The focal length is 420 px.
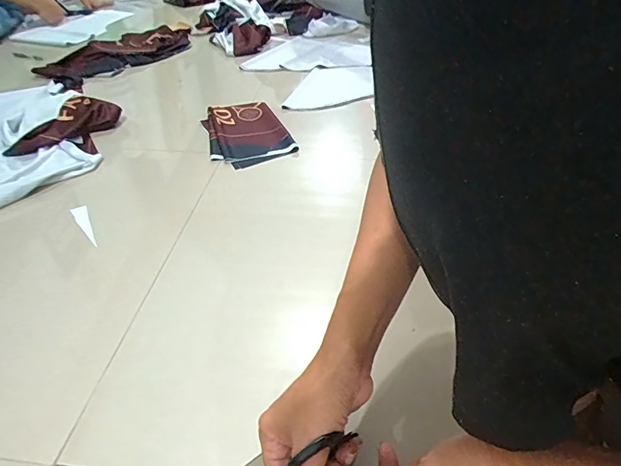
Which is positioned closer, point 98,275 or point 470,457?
point 470,457

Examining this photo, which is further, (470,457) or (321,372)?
(321,372)

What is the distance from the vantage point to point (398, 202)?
400mm

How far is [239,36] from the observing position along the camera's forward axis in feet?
4.257

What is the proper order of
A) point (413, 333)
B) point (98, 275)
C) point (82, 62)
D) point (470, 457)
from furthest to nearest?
point (82, 62) → point (98, 275) → point (413, 333) → point (470, 457)

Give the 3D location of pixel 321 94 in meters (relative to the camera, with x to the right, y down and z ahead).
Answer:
(0.029, -0.365, 1.109)

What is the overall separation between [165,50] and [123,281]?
0.706 m

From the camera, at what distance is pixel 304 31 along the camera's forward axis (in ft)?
4.759

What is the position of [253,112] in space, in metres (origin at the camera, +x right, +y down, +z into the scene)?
(-0.128, -0.273, 0.952)

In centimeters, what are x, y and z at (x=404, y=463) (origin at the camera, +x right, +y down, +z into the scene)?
(9.0, 22.1, 40.5)

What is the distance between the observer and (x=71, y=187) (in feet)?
2.496

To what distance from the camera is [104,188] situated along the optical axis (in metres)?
0.805

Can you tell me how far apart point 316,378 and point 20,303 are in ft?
2.358

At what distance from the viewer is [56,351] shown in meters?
0.885

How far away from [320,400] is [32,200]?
639mm

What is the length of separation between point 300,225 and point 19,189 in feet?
1.659

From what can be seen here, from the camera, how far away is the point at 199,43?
53.20 inches

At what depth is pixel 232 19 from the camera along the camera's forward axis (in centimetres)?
142.2

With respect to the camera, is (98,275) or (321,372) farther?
(98,275)

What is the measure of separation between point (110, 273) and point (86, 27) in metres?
0.889

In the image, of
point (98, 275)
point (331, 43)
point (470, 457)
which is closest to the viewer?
point (470, 457)

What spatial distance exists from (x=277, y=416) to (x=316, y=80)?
96.7 centimetres

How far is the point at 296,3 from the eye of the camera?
1.587 meters
